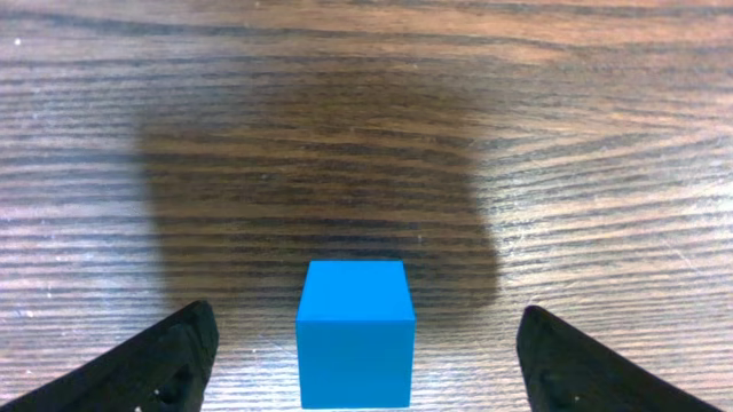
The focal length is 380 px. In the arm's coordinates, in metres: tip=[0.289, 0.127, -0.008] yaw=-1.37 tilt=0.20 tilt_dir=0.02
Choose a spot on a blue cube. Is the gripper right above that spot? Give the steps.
Blue cube: pixel (356, 335)
Where the gripper would land: (366, 325)
Error right in the image ≈ -0.002 m
Error up in the image ≈ 0.009 m, ignoring height (the point only appears below the landing spot because of the viewpoint)
Image right, in the arm's axes = (cos(yaw), sin(yaw)) = (cos(-1.37), sin(-1.37)) = (0.199, -0.980)
Image up, in the arm's axes = (-sin(yaw), cos(yaw)) = (0.980, 0.199)
Move = error right × image right + error up × image up = -0.002 × (0.199, -0.980) + 0.009 × (0.980, 0.199) = (0.008, 0.004) m
Goal = tip + move = (0.289, 0.127) + (0.008, 0.004) = (0.297, 0.131) m
Length of the move = √(0.008² + 0.004²) = 0.009 m
Lined up (within 0.02 m)? 0.009 < 0.02, so yes
